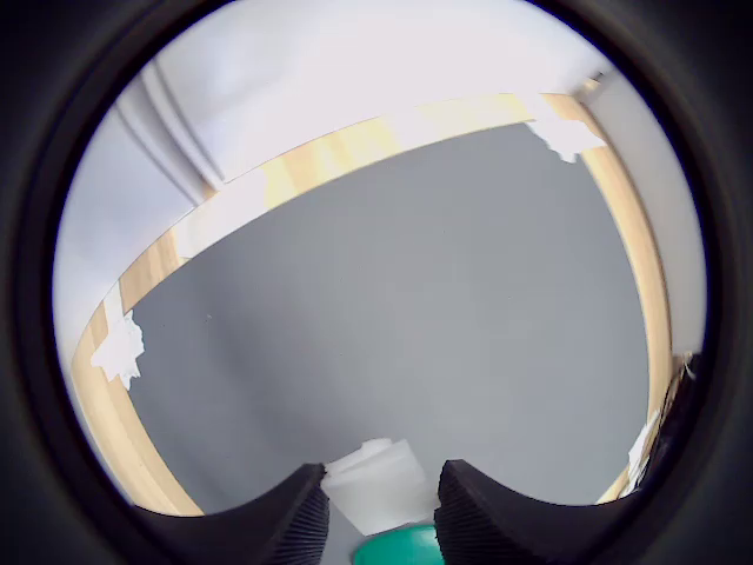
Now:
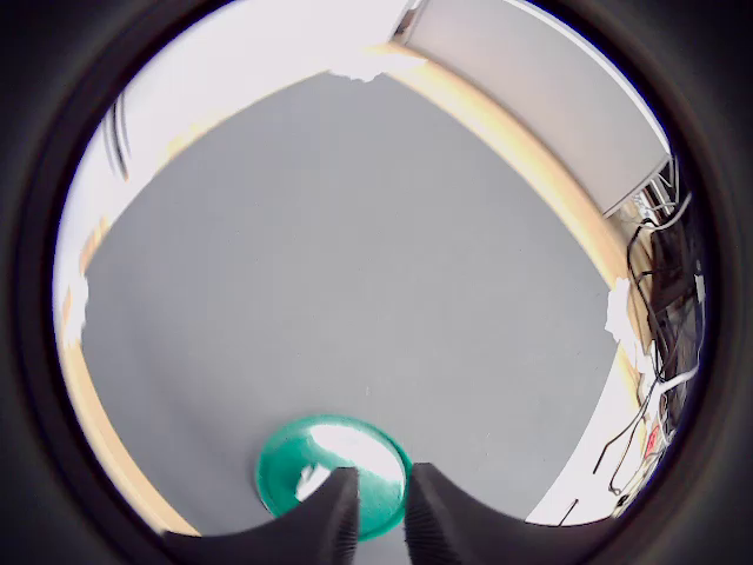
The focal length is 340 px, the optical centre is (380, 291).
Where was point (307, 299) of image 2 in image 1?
[467, 452]
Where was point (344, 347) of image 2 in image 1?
hidden
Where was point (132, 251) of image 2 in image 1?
[232, 329]
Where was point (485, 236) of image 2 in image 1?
[607, 393]
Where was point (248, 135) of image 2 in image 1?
[436, 201]
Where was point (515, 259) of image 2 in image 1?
[613, 413]
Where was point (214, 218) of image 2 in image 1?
[382, 336]
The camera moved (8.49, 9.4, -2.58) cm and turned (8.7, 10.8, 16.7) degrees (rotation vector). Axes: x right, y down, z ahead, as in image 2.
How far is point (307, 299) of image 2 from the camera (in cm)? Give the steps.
In image 1: (467, 452)
Lens distortion: too large to triangulate
Depth by eye: about 17.7 cm
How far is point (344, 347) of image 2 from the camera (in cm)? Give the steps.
In image 1: hidden, so can't triangulate
Depth by eye: about 17.4 cm
